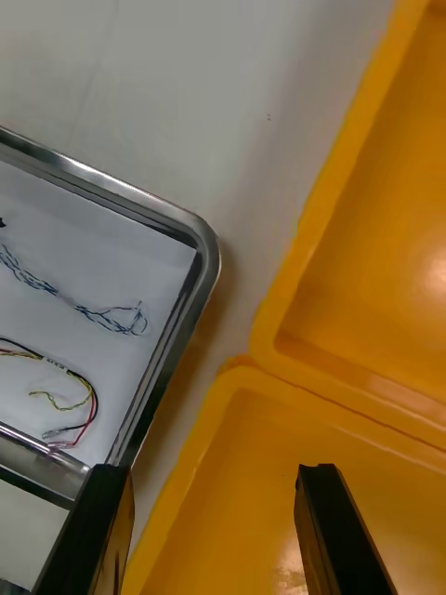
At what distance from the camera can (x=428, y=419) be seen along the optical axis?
0.780 feet

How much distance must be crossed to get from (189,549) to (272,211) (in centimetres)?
30.4

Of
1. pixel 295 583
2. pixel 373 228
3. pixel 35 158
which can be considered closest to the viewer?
pixel 35 158

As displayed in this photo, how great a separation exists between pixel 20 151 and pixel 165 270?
0.138 meters

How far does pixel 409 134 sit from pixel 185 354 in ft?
0.815

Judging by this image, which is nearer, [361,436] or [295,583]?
[361,436]

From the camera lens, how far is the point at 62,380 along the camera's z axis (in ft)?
1.028

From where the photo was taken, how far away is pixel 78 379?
1.025 feet

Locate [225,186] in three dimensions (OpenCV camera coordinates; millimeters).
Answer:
(8, -89, 293)

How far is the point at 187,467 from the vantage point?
9.76 inches

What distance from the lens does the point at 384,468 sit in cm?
30.7

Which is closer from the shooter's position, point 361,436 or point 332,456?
point 361,436

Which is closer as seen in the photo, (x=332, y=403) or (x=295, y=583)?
(x=332, y=403)

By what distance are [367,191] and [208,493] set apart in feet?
0.935

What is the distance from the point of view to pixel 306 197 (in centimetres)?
29.1

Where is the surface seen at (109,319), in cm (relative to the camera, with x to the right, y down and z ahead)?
(-8.8, 1.8, 30.5)

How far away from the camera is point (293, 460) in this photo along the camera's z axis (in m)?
0.311

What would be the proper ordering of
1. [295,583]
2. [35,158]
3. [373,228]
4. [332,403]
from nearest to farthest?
[332,403] → [35,158] → [373,228] → [295,583]

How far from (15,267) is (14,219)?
0.039 metres

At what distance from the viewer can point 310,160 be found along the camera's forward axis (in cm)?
28.8

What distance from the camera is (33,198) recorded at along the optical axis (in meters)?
0.299

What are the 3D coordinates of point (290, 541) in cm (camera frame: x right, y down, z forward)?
(6.6, 21.4, 31.8)

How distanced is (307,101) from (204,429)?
256 mm
